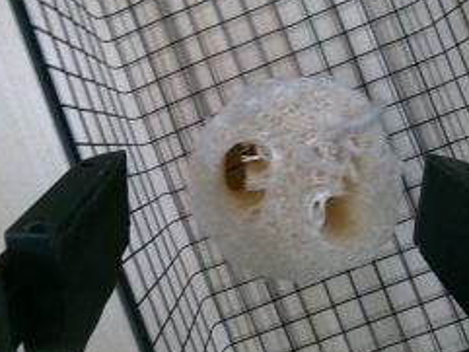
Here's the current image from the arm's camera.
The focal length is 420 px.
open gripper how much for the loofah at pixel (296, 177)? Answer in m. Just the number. 0.059
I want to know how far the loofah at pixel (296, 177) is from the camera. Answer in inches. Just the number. 4.7
